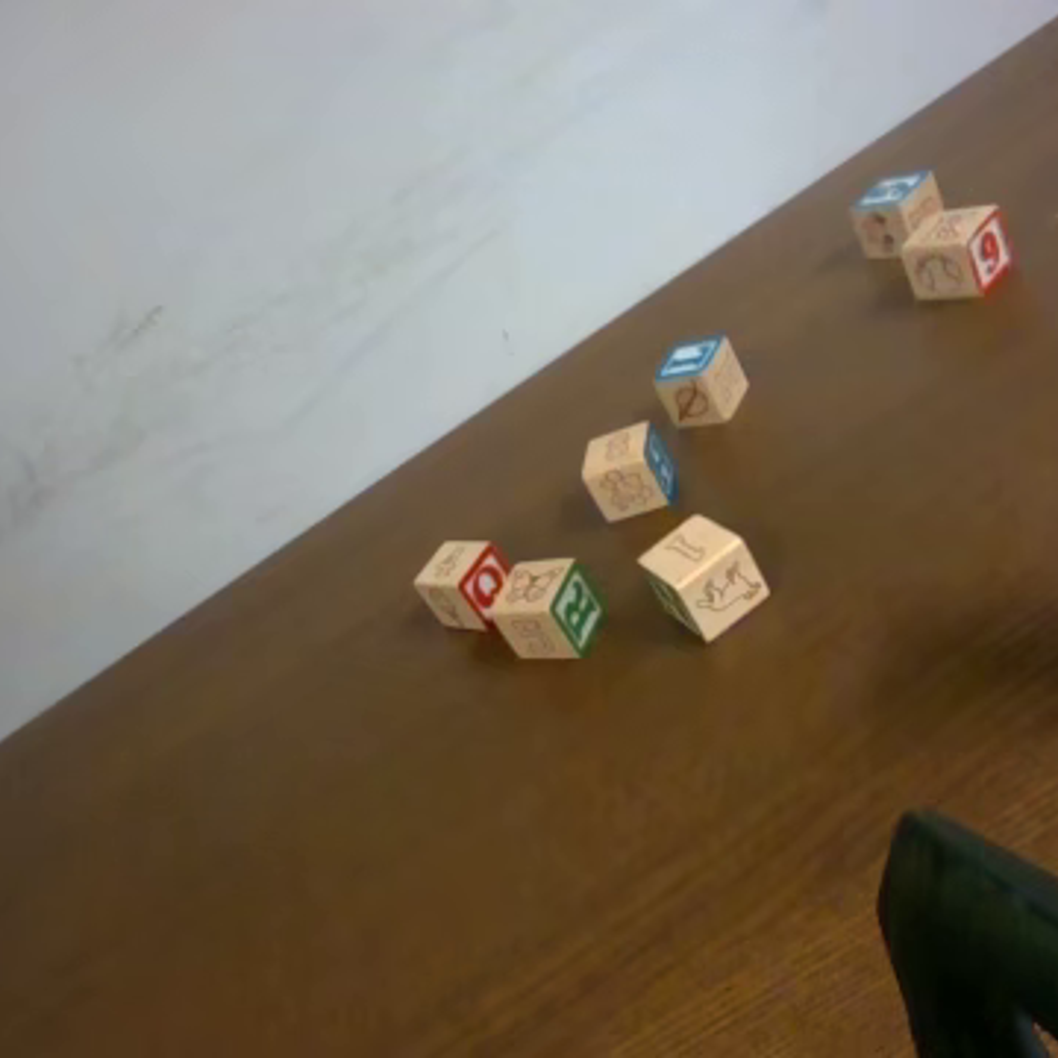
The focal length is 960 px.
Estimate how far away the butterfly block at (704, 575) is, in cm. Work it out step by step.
Physical span ≈ 4.0 cm
Opposite edges: (670, 532), (738, 618)
Span in pixels = √((738 - 670)² + (618 - 532)²) = 110 px
Distance = focal length × physical span / span in pixels = 960 × 4.0 / 110 = 34.9 cm
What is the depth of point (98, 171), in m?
0.54
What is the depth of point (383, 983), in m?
0.32
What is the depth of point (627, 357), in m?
0.58
